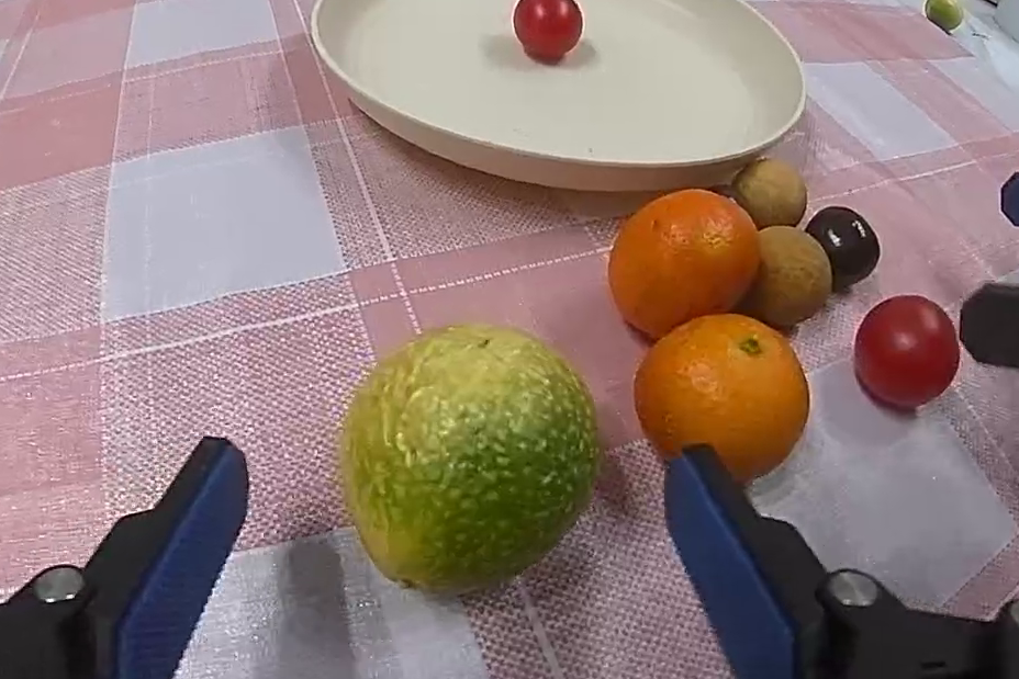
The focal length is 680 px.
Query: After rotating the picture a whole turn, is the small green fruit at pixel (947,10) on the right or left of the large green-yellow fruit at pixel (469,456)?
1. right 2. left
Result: 1
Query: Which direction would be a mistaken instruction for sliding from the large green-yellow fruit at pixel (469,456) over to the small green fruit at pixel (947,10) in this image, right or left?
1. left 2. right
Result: 1
